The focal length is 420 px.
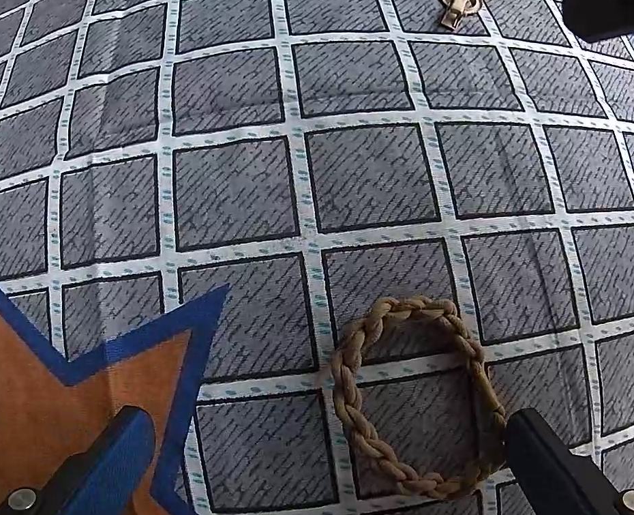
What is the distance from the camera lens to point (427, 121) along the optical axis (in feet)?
0.431

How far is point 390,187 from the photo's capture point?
12.6 cm

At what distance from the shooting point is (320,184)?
0.414 ft

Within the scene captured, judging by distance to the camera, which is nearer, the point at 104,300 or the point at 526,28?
the point at 104,300

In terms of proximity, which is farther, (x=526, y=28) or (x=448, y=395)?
(x=526, y=28)

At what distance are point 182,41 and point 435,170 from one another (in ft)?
0.347

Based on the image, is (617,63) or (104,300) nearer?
(104,300)

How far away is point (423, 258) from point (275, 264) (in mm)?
43

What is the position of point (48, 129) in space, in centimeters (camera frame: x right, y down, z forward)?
(-10.2, -5.0, 13.2)

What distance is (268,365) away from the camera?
0.372 ft

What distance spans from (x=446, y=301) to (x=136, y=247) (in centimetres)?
9.4

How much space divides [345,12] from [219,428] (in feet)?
0.501

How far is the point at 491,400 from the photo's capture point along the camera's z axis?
108mm

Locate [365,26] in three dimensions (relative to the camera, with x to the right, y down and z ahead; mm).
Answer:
(18, -88, 143)

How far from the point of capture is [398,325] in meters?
0.116

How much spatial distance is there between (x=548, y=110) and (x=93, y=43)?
18.2 centimetres

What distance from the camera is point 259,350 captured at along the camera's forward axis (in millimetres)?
114

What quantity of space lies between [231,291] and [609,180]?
141 millimetres

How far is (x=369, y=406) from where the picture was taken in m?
0.111

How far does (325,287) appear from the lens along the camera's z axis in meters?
0.118

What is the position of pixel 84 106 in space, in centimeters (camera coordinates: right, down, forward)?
(-8.7, -5.8, 13.3)
